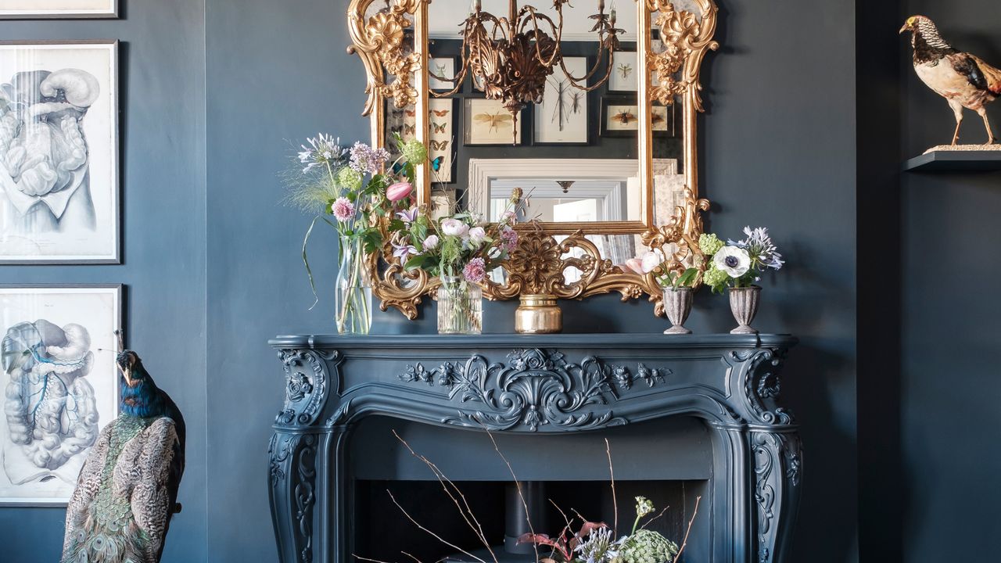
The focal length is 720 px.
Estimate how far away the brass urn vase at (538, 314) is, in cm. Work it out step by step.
Opposite edges: (514, 315), (561, 315)
Physical size ≈ 15.3 cm
Size in the image = 561 − 514 = 47 px
Depth = focal length × physical size / size in the image = 720 × 15.3 / 47 = 234.4 cm
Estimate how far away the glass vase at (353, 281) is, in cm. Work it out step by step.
Opposite edges: (353, 239), (353, 334)
Physical size ≈ 30.9 cm
Size in the image = 334 − 239 = 95 px
Depth = focal length × physical size / size in the image = 720 × 30.9 / 95 = 234.2 cm
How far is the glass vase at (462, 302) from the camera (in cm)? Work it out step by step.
Opposite edges: (459, 277), (459, 334)
Physical size ≈ 18.2 cm
Size in the image = 334 − 277 = 57 px
Depth = focal length × physical size / size in the image = 720 × 18.2 / 57 = 229.9 cm
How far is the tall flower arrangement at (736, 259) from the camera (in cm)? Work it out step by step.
Opposite edges: (703, 273), (784, 261)
Physical size ≈ 26.5 cm
Size in the image = √((784 − 703)² + (273 − 261)²) = 82 px
Depth = focal length × physical size / size in the image = 720 × 26.5 / 82 = 232.7 cm
